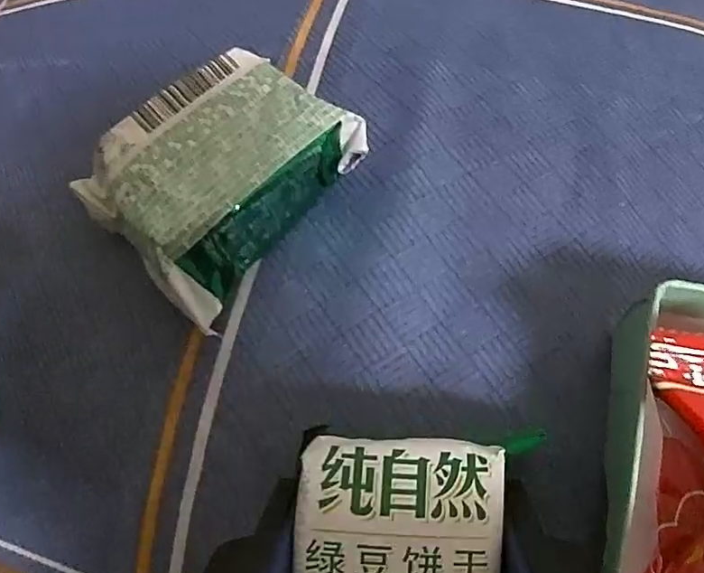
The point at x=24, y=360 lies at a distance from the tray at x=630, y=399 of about 6.3 inches.
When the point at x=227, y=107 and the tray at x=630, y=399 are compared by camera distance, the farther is the point at x=227, y=107.
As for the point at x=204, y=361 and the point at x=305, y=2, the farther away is the point at x=305, y=2.
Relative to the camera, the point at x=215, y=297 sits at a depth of 5.5 inches.
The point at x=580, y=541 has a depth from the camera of 4.1 inches.
